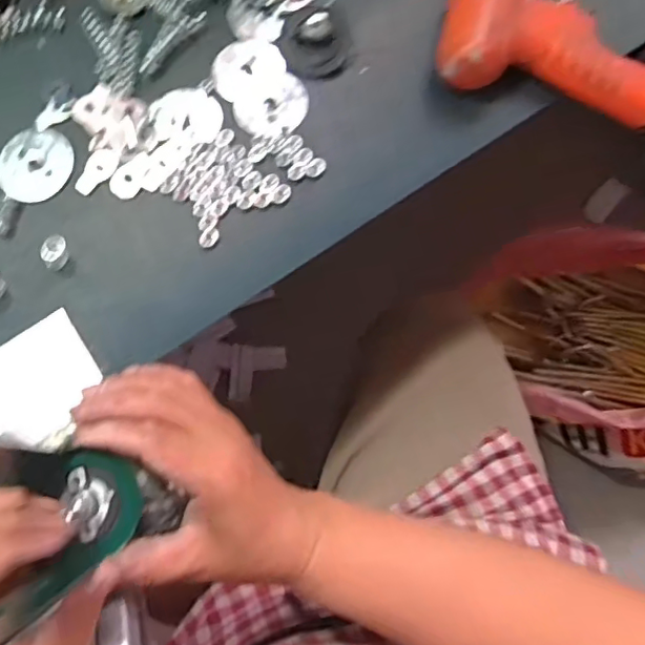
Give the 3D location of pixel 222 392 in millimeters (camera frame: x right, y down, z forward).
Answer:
(-160, 100, 912)

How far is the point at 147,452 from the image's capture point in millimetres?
284

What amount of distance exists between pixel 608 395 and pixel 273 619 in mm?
699

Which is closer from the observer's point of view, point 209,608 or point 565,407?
point 209,608

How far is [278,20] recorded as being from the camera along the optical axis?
1.286 ft

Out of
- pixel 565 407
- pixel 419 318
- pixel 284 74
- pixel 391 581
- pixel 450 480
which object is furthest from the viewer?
pixel 565 407

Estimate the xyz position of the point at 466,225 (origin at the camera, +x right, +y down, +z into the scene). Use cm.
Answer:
(21.5, -16.6, 102.9)

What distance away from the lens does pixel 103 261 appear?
1.124 ft

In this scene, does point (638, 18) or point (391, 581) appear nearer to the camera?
point (391, 581)

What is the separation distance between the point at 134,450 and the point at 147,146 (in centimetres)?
18.9

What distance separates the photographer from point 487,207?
1038 millimetres

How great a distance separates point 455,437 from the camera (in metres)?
0.593

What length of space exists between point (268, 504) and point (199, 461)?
4.3 centimetres

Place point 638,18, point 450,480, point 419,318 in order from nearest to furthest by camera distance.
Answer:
point 638,18 < point 450,480 < point 419,318

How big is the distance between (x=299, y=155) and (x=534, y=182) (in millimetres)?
756

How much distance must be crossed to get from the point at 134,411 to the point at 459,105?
0.287 m

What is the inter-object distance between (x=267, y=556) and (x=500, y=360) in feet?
1.302

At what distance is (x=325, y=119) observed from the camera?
0.385 m

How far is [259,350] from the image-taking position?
934 mm

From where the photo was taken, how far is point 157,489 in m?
0.299

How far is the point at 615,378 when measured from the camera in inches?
38.85

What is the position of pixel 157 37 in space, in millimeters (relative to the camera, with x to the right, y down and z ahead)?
(-110, -192, 363)

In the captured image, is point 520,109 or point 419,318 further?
point 419,318
